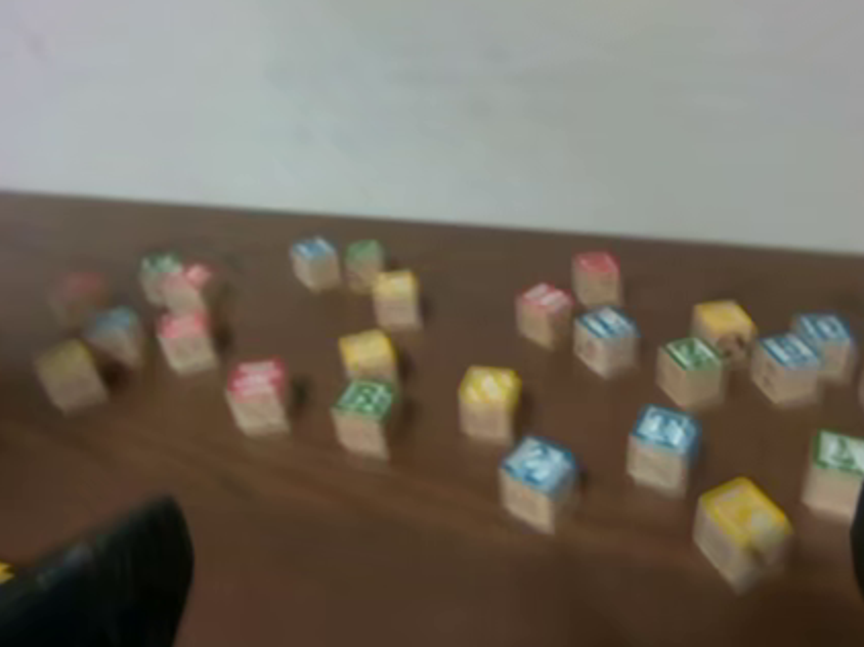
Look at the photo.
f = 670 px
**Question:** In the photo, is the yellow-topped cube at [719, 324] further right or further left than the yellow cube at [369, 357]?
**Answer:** right

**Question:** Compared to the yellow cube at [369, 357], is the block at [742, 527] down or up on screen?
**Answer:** down

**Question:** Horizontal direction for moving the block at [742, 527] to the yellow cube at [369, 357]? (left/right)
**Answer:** left

